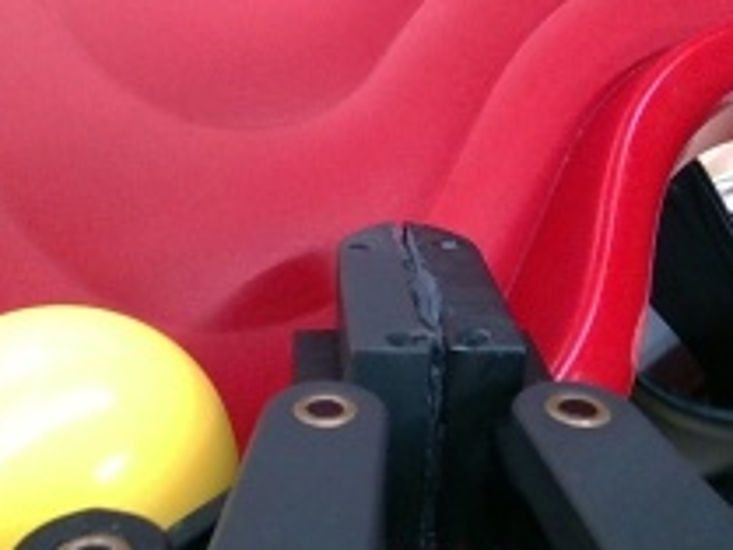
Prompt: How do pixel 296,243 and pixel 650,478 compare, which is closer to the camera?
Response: Pixel 650,478.

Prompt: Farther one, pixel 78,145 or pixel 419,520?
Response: Pixel 78,145 is more distant.

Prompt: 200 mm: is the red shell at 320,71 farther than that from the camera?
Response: No

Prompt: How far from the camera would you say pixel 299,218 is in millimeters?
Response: 123 mm from the camera.

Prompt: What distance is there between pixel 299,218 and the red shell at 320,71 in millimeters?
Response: I'd say 25 mm.

